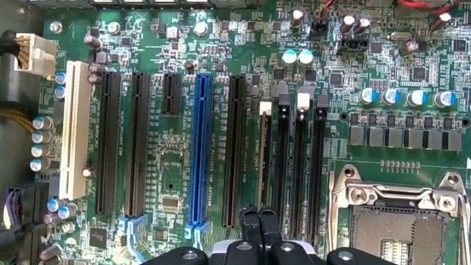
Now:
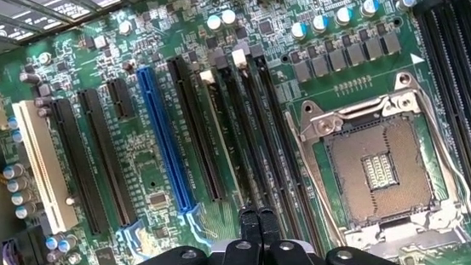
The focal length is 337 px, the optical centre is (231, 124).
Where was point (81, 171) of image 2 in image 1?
[108, 148]
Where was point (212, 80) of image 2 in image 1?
[269, 112]
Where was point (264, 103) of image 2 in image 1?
[307, 150]
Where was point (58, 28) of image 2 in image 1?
[137, 4]
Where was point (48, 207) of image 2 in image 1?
[64, 171]
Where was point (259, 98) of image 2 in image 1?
[304, 144]
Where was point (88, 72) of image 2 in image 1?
[149, 56]
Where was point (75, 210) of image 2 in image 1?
[86, 182]
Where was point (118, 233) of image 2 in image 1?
[122, 221]
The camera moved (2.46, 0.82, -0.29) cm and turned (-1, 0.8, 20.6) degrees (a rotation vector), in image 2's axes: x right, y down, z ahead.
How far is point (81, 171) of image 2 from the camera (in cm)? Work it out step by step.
In image 1: (108, 148)
Lens distortion: small
Corrected for the turn = (108, 148) rotated by (1, -0.8, -20.6) degrees = (118, 185)
Parallax in x = 118 - 81 = 37 px
Pixels from centre = 118 - 231 = -113 px
Depth = (focal length · move right - pixels from centre · move ahead) / parallax = (337 · 2.46 - (-113) · (-0.29)) / 37 = (829.02 - 32.77) / 37 = 796.25 / 37 = 21.5 cm
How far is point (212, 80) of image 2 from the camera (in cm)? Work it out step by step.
In image 1: (269, 112)
Lens distortion: small
Corrected for the turn = (269, 112) rotated by (1, -0.8, -20.6) degrees = (257, 94)
Parallax in x = 257 - 212 = 45 px
Pixels from centre = 257 - 231 = 26 px
Depth = (focal length · move right - pixels from centre · move ahead) / parallax = (337 · 2.46 - 26 · (-0.29)) / 45 = (829.02 - (-7.54)) / 45 = 836.56 / 45 = 18.6 cm
